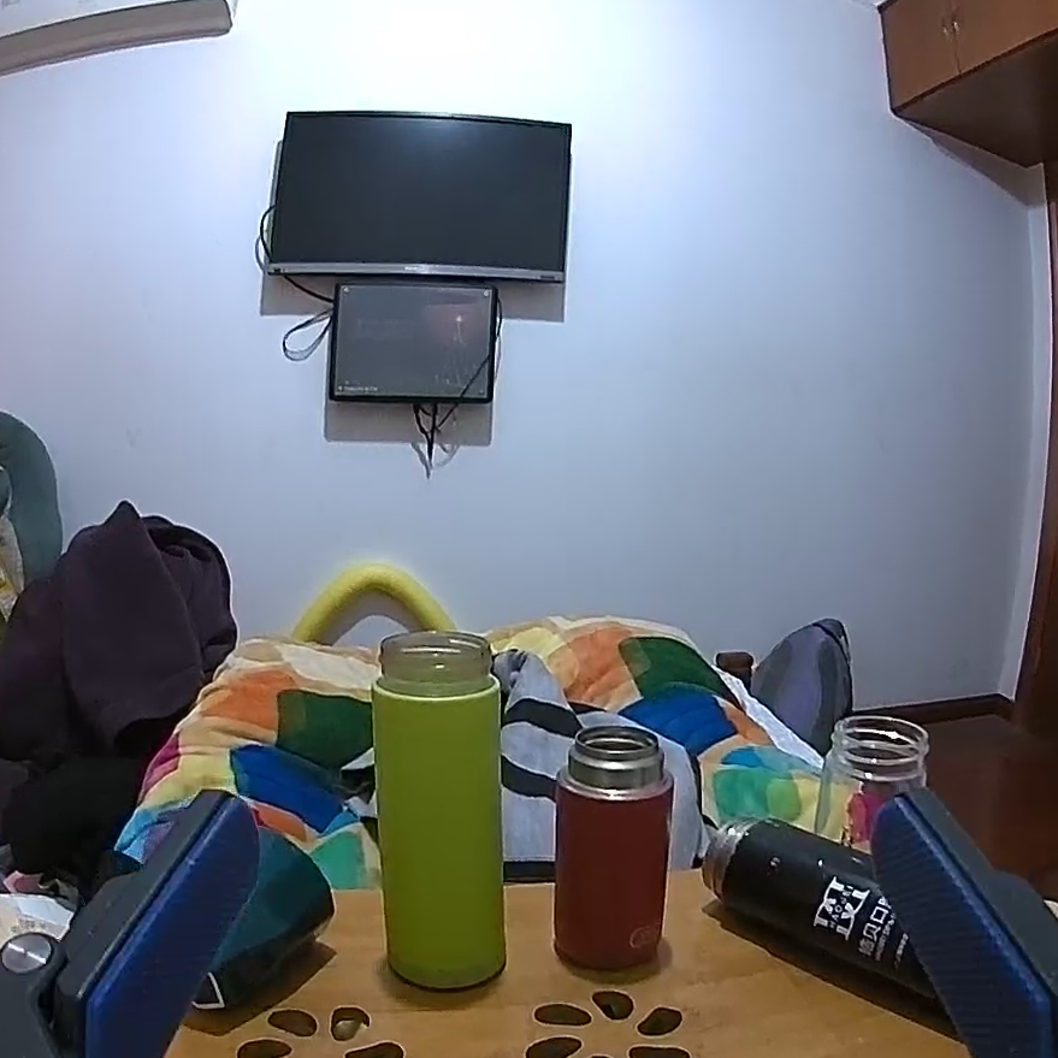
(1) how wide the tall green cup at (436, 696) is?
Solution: Somewhere near 5.9 cm.
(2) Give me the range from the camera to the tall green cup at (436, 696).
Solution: I'd estimate 32.3 cm.
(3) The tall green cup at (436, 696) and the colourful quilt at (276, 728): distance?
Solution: They're about 61.0 cm apart.
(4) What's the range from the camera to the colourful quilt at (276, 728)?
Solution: Roughly 84.1 cm from the viewpoint.
